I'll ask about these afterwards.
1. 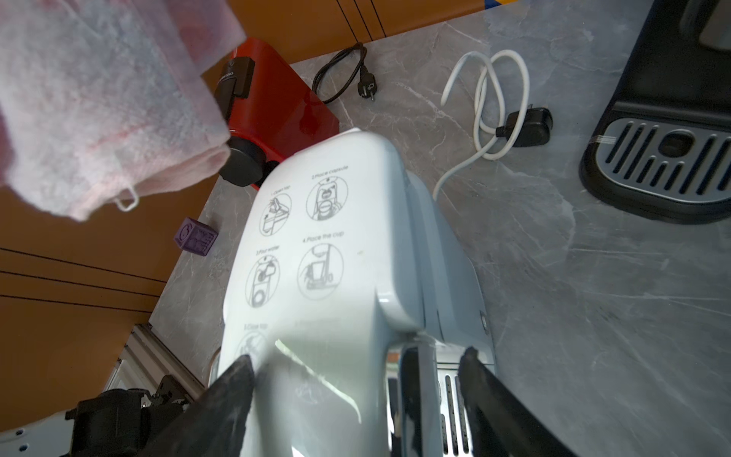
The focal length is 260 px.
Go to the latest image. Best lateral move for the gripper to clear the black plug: left.
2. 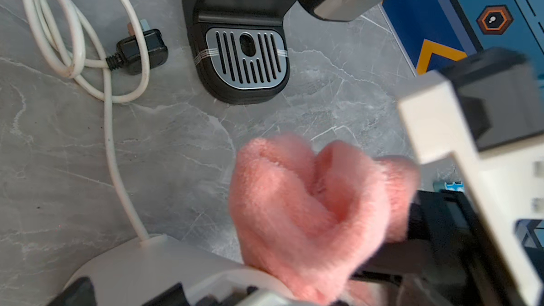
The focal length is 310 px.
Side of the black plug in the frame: left.
